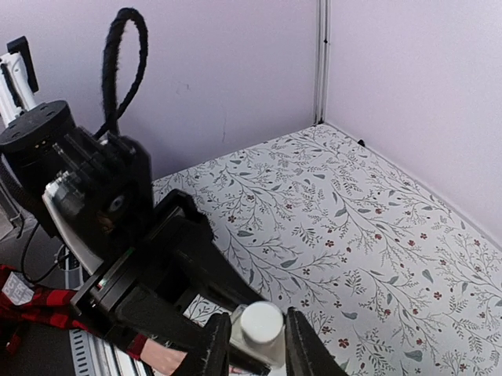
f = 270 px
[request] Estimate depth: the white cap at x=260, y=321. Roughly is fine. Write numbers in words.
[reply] nine centimetres
